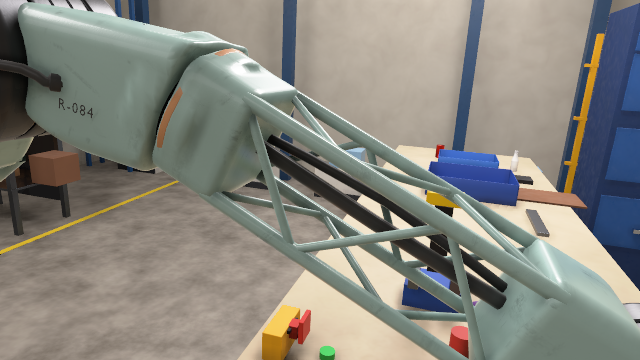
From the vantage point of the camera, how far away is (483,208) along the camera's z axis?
10.43 inches

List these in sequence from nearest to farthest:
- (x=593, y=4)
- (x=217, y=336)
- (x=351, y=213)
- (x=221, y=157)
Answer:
(x=221, y=157) → (x=351, y=213) → (x=217, y=336) → (x=593, y=4)

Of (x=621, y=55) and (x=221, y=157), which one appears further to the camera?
(x=621, y=55)

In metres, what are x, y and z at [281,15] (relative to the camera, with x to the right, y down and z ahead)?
(-0.520, -2.222, 5.737)

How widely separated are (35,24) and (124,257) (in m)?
3.51

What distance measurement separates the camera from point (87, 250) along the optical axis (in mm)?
3482

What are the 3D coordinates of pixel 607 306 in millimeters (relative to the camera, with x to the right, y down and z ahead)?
(140, 62, 207)

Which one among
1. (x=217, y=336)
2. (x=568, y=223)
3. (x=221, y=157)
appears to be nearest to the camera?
(x=221, y=157)

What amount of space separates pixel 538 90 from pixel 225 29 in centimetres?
419.3

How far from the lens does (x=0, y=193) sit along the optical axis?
14.398 ft

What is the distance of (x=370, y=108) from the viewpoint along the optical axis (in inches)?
223.72

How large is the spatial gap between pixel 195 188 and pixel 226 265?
323.5 cm

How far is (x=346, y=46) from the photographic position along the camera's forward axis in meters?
5.58

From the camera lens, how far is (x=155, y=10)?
6.28 m

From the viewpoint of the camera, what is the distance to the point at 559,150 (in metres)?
5.13

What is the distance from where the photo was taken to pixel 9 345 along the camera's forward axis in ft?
7.64

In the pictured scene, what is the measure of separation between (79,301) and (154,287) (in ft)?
1.51

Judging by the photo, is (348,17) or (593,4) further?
(348,17)

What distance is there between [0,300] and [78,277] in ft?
1.51

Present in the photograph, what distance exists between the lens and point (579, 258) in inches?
65.71

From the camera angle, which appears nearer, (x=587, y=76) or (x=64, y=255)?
(x=64, y=255)

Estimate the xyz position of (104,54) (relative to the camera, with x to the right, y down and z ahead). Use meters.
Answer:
(-0.121, -0.071, 0.239)

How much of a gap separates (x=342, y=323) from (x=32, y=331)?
2.19 m
